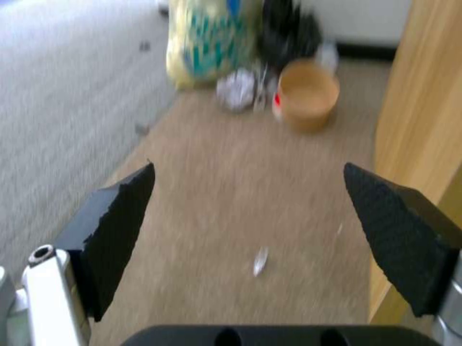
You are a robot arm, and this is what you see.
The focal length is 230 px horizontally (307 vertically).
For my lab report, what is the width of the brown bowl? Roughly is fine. 0.14 m
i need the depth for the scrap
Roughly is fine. 0.38 m
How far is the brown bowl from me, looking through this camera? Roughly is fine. 0.59 m
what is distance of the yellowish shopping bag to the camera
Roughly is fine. 0.66 m
